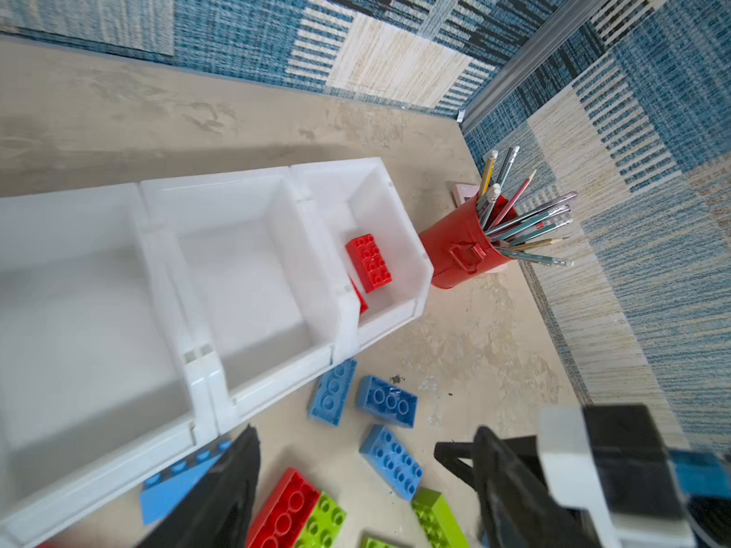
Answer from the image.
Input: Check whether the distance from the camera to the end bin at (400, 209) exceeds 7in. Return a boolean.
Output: True
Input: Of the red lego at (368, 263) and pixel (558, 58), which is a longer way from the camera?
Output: pixel (558, 58)
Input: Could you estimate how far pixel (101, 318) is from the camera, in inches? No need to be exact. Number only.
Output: 10
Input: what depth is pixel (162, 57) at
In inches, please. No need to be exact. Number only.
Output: 14
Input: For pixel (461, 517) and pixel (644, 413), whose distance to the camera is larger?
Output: pixel (461, 517)
